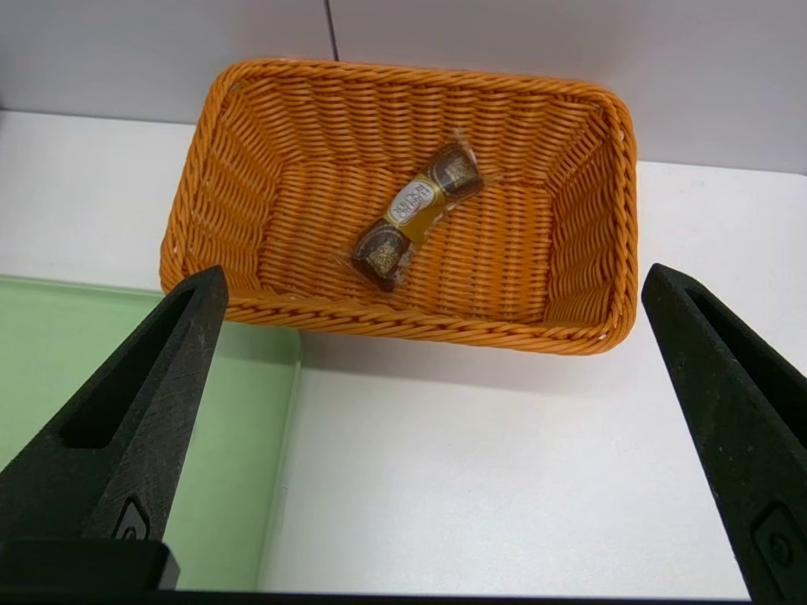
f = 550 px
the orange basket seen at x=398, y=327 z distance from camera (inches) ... 12.7
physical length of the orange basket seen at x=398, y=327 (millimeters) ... 296
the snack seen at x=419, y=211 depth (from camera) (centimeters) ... 39.0
